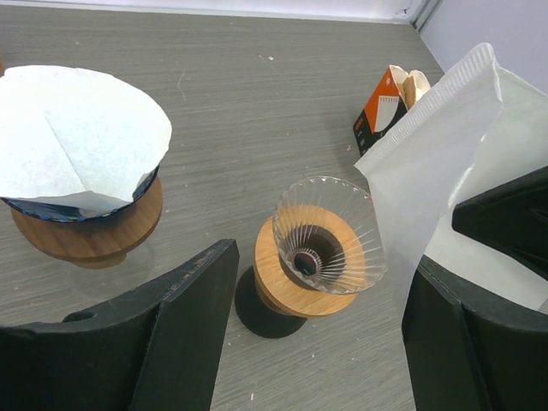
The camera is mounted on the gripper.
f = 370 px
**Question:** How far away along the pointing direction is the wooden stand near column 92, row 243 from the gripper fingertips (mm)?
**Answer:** 66

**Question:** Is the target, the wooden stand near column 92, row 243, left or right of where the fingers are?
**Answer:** left

